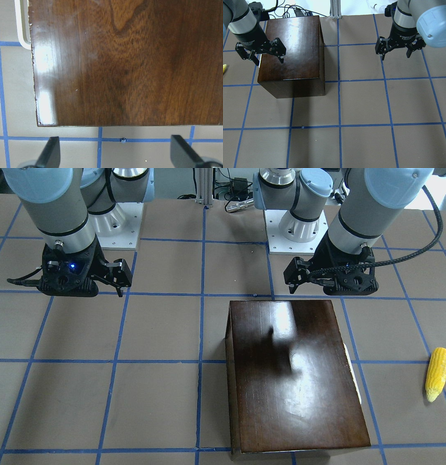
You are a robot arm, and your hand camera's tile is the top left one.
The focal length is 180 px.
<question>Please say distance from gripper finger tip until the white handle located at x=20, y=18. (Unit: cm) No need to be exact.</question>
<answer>The fingertips are 21 centimeters from the white handle located at x=20, y=18.</answer>
